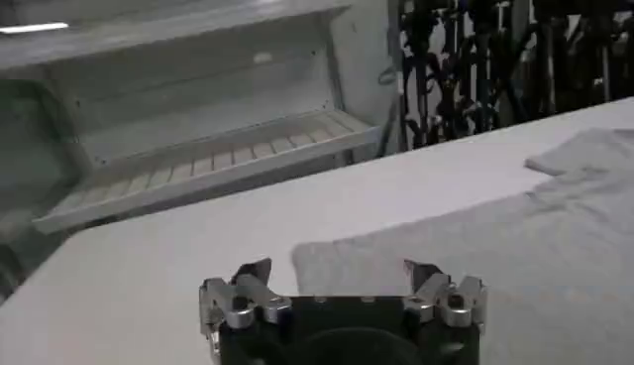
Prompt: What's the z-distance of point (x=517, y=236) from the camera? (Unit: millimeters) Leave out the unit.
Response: 327

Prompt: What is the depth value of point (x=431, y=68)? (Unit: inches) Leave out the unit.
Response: 40.5

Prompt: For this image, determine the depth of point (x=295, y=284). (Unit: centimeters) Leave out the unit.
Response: 32.3

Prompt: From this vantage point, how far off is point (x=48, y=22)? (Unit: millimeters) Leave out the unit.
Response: 962

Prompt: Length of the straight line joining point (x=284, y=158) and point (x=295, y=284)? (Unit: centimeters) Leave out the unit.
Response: 60.7

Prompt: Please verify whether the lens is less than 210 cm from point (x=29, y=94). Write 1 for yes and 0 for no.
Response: 1

